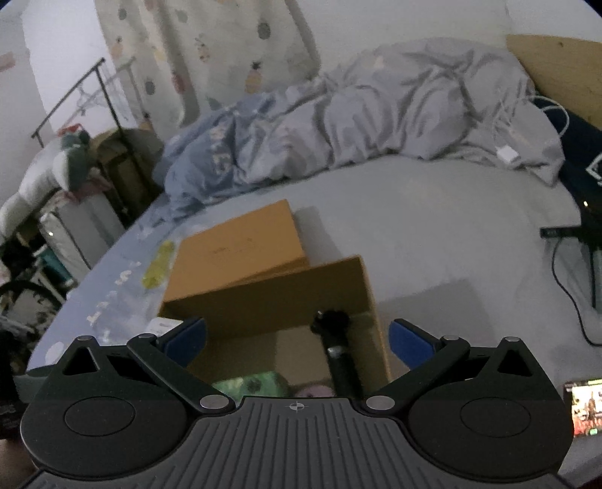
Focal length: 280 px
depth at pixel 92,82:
108.6 centimetres
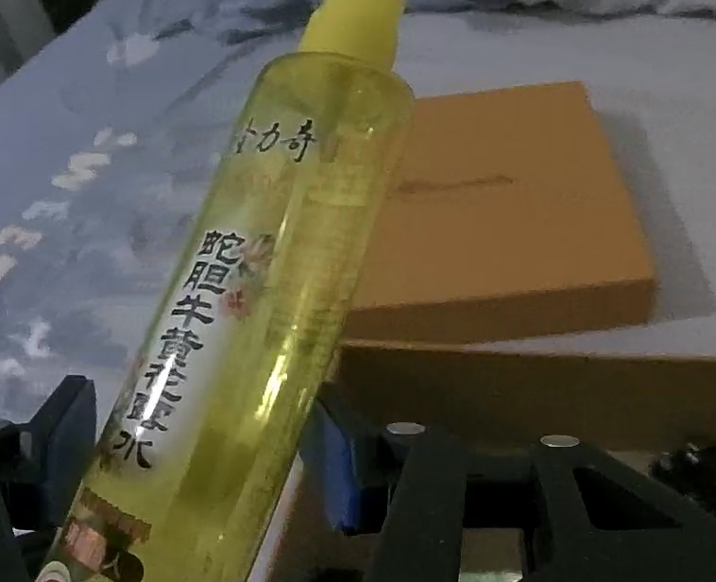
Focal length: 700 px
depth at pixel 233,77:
79.5 centimetres
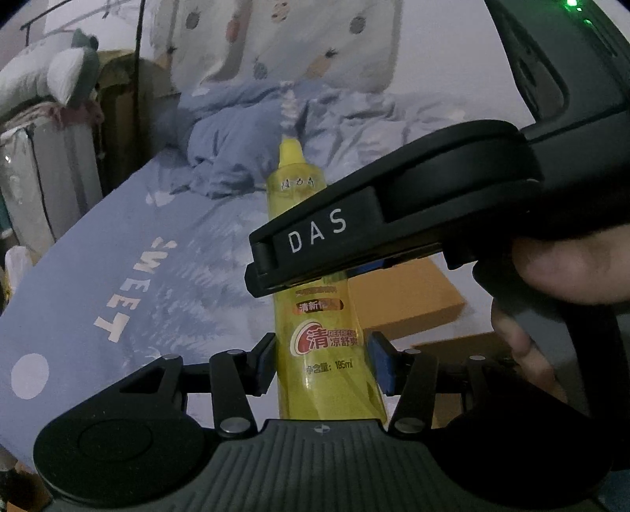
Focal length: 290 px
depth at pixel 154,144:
105.8 centimetres
